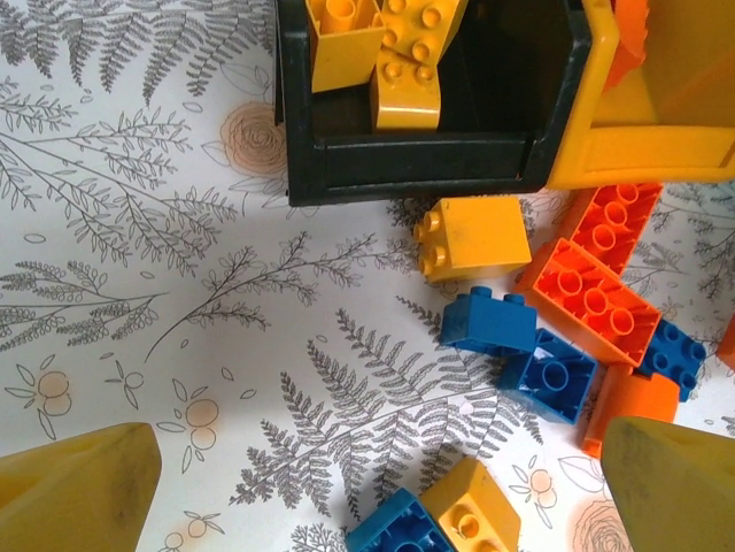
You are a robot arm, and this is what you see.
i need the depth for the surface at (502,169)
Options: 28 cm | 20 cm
20 cm
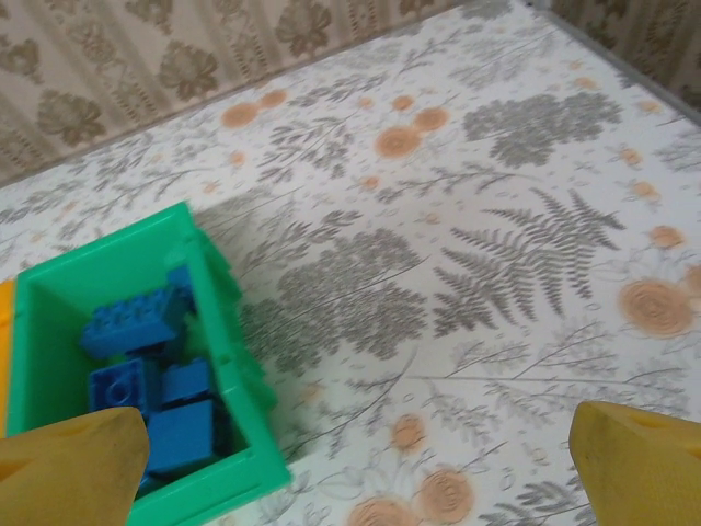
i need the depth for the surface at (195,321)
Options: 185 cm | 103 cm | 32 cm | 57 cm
32 cm
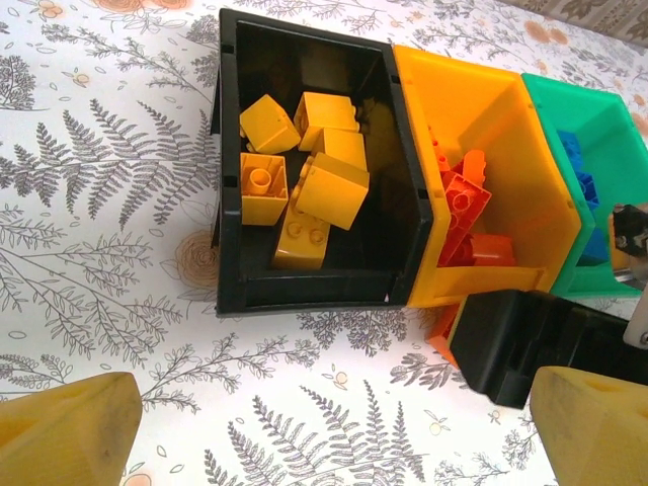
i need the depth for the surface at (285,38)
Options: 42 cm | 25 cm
25 cm
